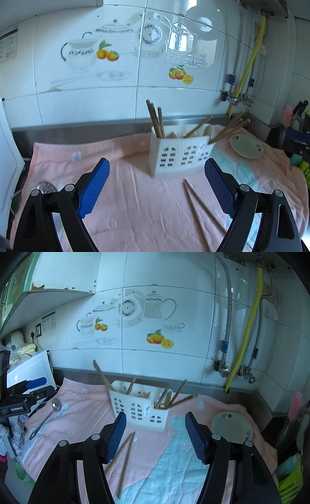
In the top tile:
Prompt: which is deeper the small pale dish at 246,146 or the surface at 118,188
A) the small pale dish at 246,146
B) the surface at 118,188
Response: A

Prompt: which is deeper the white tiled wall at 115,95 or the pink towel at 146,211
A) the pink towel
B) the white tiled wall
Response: B

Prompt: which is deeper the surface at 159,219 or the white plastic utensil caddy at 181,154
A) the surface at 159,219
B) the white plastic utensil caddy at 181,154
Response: B

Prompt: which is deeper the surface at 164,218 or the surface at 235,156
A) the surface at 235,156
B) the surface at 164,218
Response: A

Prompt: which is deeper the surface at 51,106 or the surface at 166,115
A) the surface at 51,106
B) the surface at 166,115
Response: B

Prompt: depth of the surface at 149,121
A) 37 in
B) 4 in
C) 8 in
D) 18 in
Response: D

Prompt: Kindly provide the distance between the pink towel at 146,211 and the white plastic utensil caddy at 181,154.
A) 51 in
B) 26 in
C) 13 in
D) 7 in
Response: D

